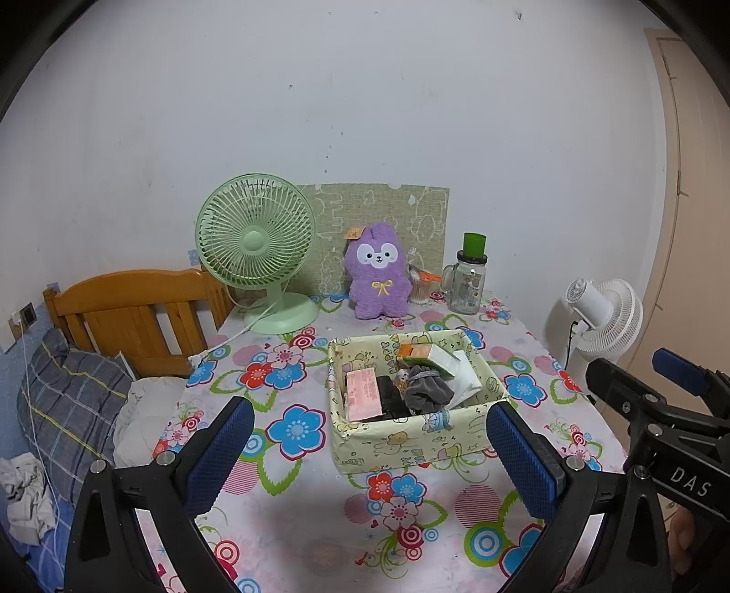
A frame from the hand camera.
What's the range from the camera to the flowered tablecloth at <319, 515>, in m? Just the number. 0.250
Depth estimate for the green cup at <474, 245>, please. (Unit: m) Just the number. 0.574
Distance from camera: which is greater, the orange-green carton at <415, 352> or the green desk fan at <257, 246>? green desk fan
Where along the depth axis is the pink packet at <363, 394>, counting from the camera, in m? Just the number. 0.339
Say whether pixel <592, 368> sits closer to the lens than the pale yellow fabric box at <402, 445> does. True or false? true
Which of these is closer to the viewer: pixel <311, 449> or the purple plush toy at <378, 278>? pixel <311, 449>
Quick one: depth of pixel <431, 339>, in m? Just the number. 0.396
